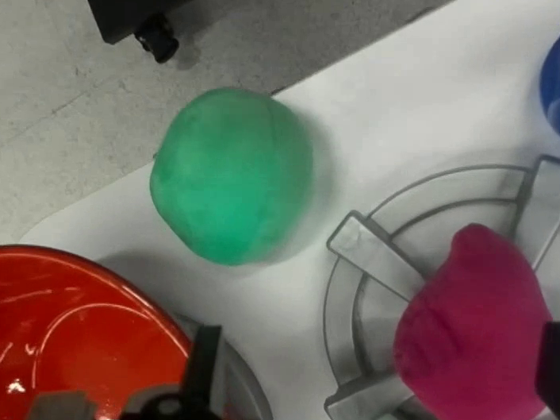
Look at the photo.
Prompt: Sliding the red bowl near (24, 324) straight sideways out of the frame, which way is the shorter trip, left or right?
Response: left

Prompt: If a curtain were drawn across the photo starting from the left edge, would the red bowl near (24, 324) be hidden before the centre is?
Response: yes

